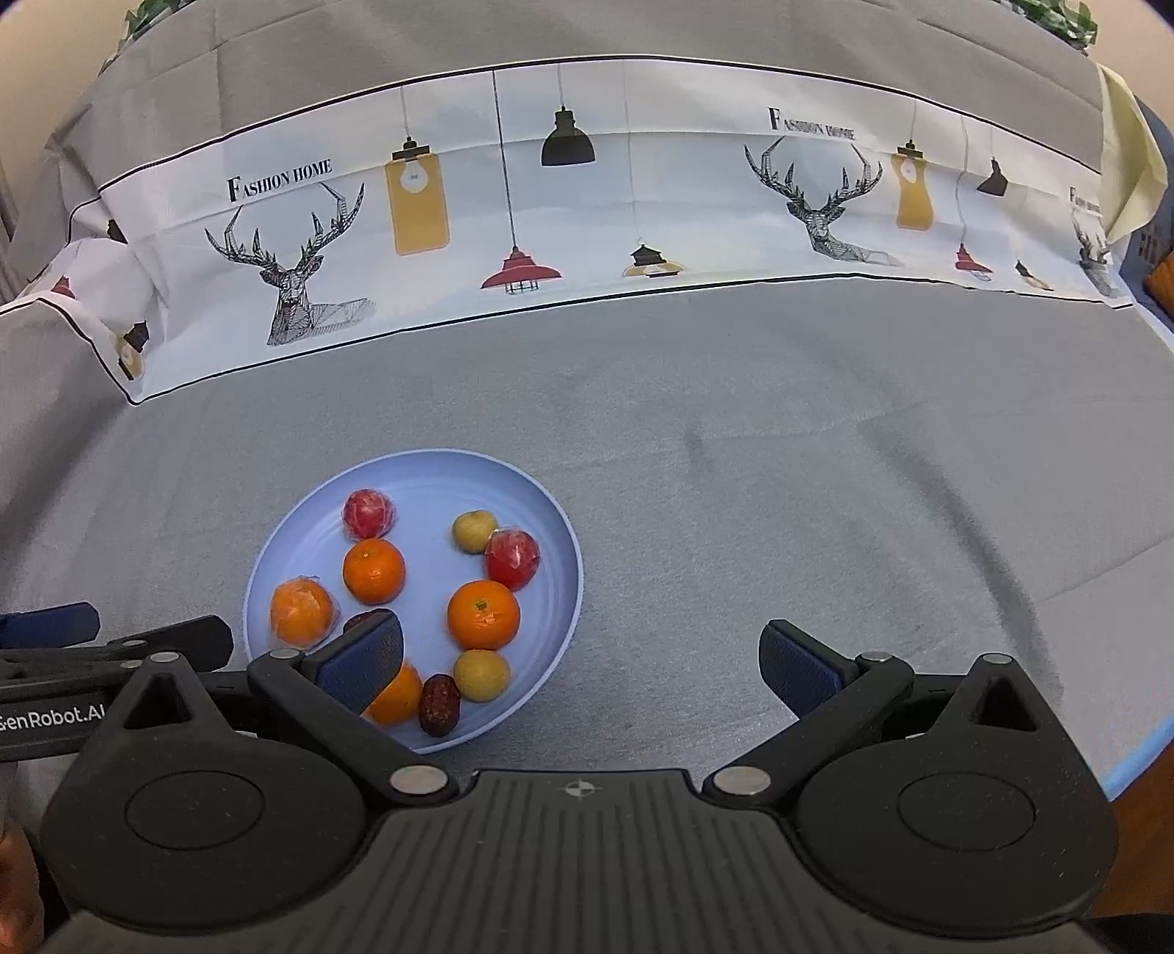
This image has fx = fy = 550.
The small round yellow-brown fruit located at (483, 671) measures 1.1 inches across.
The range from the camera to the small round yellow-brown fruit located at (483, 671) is 10.3 inches.
